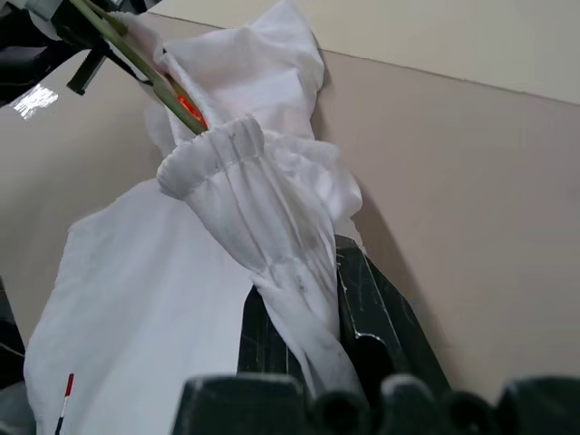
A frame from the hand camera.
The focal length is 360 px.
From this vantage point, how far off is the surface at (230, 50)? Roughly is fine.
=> It's 32 cm away.
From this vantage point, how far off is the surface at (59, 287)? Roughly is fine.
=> It's 30 cm away.
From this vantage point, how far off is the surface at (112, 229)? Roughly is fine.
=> It's 32 cm away.
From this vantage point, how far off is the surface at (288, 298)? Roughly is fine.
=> It's 6 cm away.
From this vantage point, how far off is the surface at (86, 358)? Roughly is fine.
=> It's 25 cm away.
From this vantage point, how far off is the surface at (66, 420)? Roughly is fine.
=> It's 23 cm away.
